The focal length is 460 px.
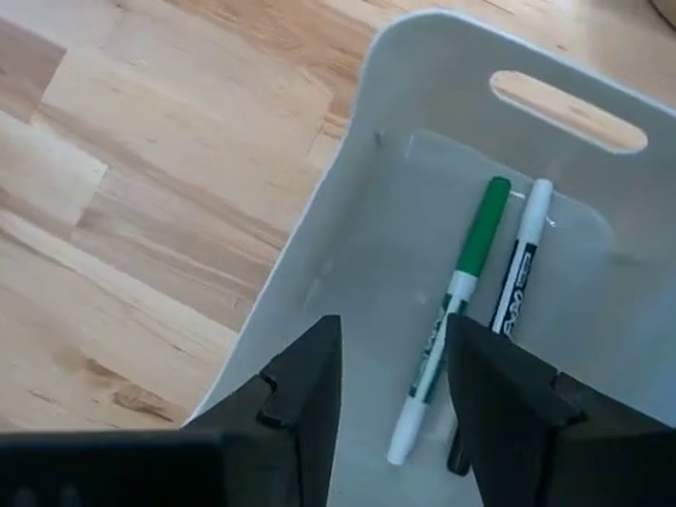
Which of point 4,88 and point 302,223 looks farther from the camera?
point 4,88

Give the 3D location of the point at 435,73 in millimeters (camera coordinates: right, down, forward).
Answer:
(37, -68, 171)

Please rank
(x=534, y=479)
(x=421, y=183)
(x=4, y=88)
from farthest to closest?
(x=4, y=88)
(x=421, y=183)
(x=534, y=479)

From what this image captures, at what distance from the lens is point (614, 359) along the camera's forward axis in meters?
0.195

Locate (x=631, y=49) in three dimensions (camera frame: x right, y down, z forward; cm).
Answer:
(14.4, -10.0, 21.6)

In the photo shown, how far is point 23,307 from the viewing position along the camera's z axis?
0.750 ft

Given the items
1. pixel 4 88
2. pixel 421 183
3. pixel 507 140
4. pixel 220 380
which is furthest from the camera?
pixel 4 88

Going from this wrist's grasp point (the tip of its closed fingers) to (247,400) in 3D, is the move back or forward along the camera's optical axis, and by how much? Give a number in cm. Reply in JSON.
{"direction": "back", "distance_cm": 4.4}

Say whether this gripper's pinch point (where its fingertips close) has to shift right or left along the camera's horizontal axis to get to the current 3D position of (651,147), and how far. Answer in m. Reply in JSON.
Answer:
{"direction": "right", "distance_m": 0.092}

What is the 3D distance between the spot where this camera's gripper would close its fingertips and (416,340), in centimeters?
10.5

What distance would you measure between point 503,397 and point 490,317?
0.465 feet

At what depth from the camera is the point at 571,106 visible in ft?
0.709

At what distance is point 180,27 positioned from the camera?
23.5 centimetres

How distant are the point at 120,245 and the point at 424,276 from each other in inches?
5.87

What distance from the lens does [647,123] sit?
14.1cm

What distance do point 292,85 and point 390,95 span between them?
70 mm

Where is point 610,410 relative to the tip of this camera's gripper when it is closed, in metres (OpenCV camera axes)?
(0.022, 0.003, -0.048)

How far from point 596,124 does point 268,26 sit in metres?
0.170

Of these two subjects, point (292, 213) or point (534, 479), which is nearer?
point (534, 479)

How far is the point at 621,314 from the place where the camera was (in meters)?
0.199

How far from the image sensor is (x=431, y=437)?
204 mm

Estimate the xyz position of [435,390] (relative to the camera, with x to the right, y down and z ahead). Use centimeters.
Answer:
(4.5, 6.3, 20.6)

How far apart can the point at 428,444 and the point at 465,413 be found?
0.423 feet

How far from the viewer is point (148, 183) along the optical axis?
9.03 inches

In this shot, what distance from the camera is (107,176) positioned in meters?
0.231

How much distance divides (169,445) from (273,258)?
18.8 centimetres

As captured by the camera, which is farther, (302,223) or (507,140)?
(507,140)
